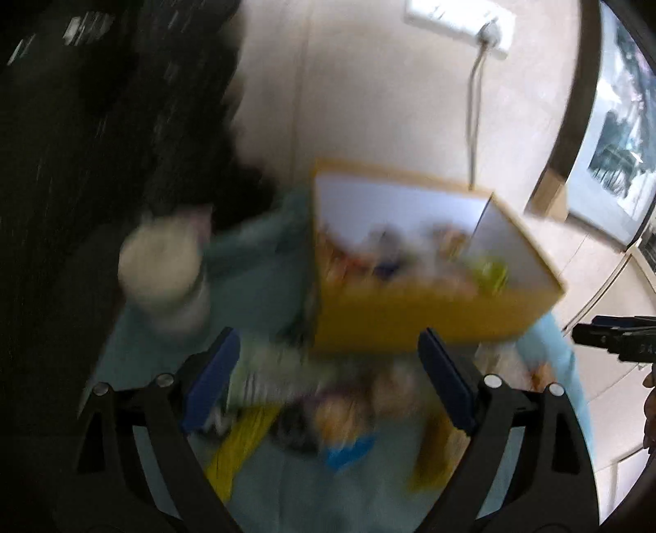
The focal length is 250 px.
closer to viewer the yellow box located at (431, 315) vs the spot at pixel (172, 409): the spot at pixel (172, 409)
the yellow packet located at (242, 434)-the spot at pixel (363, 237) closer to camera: the yellow packet located at (242, 434)
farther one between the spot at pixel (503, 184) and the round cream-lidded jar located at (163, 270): the spot at pixel (503, 184)
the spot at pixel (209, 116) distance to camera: 25 cm
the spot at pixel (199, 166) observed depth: 29 cm
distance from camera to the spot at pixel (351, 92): 30 cm
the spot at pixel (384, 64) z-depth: 26 cm
